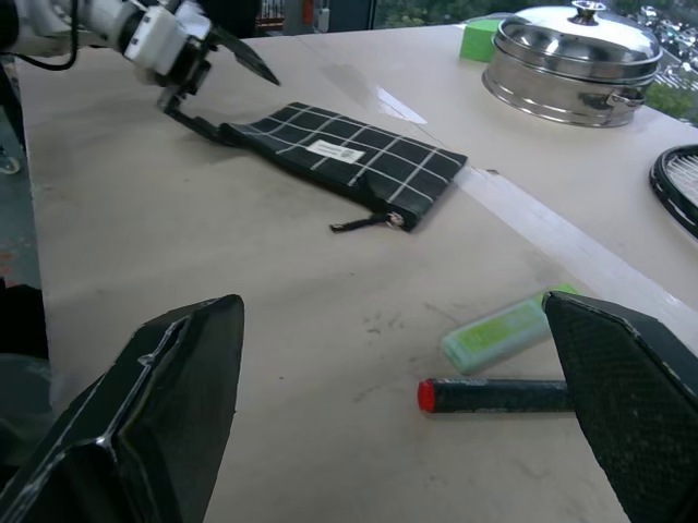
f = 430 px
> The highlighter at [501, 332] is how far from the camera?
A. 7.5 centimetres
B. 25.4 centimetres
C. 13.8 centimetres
B
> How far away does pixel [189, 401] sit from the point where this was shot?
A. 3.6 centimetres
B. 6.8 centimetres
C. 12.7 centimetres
B
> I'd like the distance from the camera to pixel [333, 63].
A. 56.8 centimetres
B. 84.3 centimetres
A
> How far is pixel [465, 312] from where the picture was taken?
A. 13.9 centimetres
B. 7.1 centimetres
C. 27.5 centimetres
C
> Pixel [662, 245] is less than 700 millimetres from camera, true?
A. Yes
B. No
A
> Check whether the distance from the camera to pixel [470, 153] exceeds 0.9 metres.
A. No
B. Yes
A
